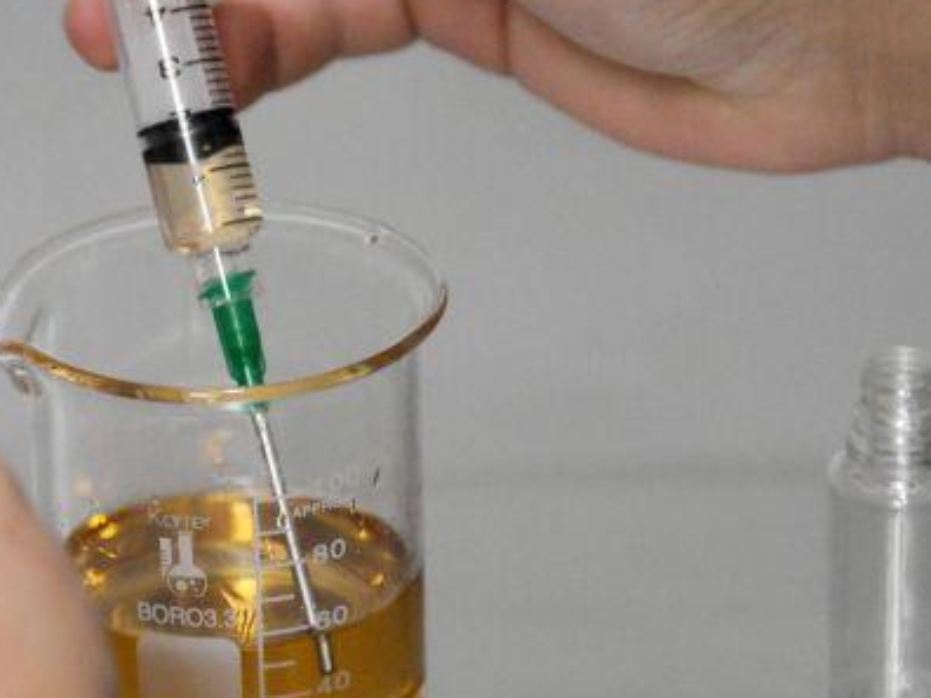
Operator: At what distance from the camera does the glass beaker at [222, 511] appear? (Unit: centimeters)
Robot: The glass beaker at [222, 511] sits about 52.5 cm away.
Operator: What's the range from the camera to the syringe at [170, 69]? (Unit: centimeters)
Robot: Looks like 57.2 cm.
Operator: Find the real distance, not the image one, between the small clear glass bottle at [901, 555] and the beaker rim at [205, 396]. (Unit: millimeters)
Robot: Straight line: 107 mm.
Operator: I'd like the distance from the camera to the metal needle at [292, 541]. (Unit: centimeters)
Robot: Depth: 52.3 cm.
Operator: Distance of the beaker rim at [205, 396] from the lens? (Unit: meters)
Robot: I'd say 0.503 m.
